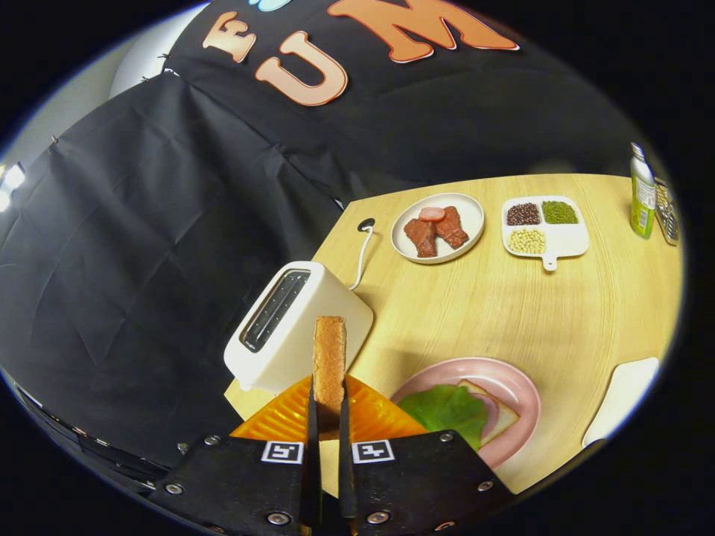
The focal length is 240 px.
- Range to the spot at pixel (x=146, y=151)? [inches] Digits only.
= 23.4
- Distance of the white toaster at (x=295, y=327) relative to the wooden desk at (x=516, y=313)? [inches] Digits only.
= 11.9
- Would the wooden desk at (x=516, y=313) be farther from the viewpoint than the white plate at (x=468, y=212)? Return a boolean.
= false
